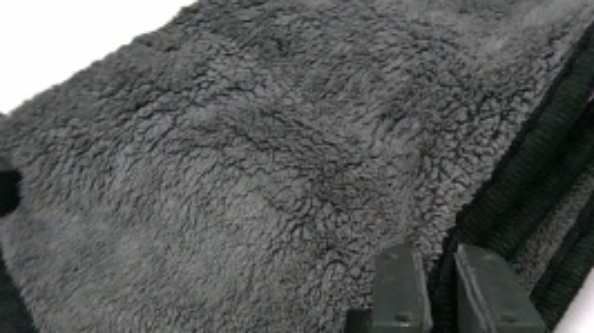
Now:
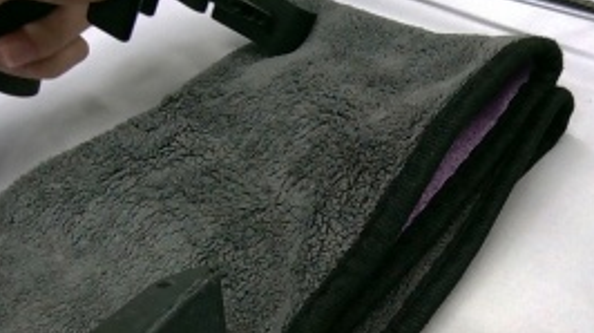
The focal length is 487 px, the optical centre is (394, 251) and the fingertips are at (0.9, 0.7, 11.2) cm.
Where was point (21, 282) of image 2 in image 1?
[62, 255]
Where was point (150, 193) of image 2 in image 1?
[199, 138]
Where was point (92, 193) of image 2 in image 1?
[116, 141]
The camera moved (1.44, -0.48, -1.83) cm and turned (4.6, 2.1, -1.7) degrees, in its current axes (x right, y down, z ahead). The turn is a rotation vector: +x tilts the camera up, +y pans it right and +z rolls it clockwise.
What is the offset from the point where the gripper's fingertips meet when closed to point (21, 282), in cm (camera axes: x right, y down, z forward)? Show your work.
In image 1: (62, 255)
Lens distortion: too large to triangulate
Depth ≈ 17.1 cm
Right of the camera ≈ -13.3 cm
Down from the camera ≈ 1.1 cm
Offset = (right, down, depth) - fingertips = (-13.3, 1.1, 17.1) - (0.9, 0.7, 11.2) = (-14.2, 0.4, 5.9) cm
Between the fingers? no
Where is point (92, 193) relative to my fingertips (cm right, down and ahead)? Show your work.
In image 1: (116, 141)
Lens distortion: small
Corrected for the turn = (116, 141) rotated by (-4.6, -2.1, 1.7) degrees = (99, 171)
Shift in y = 171 - 193 = -22 px
Pixels from centre = 171 - 251 = -80 px
Depth = (focal length × move down - pixels from centre × move ahead) / shift = (487 × (-0.48) - (-80) × (-1.83)) / (-22) = (-233.76 - 146.4) / (-22) = -380.16 / (-22) = 17.3 cm
Right of the camera = (x - centre x) × depth / focal length = (92 - 394) × 17.3 / 487 = -10.7 cm
Down from the camera = (y - centre y) × depth / focal length = (193 - 251) × 17.3 / 487 = -2.1 cm
Offset = (right, down, depth) - fingertips = (-10.7, -2.1, 17.3) - (0.9, 0.7, 11.2) = (-11.6, -2.8, 6.1) cm
Between the fingers? no
